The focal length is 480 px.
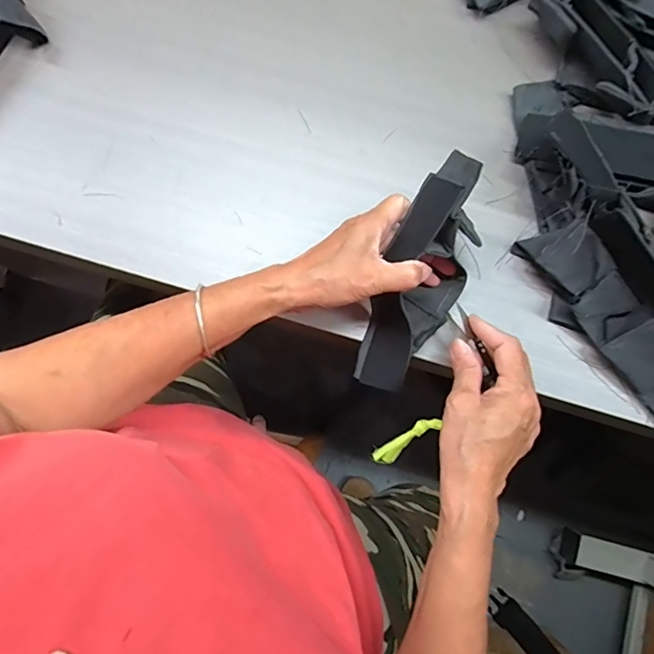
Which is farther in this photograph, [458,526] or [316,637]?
[458,526]

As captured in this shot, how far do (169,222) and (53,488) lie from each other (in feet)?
0.945

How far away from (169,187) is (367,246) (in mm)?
201

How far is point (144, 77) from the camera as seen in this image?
17.65 inches

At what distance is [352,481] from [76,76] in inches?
36.02

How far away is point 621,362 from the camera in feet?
1.290

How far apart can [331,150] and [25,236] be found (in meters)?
0.285

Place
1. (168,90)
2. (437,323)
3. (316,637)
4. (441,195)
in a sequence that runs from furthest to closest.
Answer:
(168,90), (437,323), (441,195), (316,637)

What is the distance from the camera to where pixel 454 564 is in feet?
1.036

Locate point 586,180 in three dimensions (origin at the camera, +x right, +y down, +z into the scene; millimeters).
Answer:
(203, -115, 375)

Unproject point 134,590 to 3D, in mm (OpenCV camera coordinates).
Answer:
(-75, 103, 188)

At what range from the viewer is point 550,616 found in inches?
44.83

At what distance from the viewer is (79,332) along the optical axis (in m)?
0.322

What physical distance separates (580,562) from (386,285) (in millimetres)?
894

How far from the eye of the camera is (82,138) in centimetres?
44.0

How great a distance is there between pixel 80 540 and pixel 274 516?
151 millimetres

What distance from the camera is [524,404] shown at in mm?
332

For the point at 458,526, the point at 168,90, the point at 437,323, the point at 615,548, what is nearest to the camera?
the point at 458,526

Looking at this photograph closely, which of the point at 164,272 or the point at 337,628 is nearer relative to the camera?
the point at 337,628

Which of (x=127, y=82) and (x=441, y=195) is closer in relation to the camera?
(x=441, y=195)

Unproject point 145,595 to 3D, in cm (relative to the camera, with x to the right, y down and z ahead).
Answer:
(-7.2, 10.6, 19.0)

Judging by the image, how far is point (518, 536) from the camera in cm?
107.9

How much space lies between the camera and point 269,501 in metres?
0.327
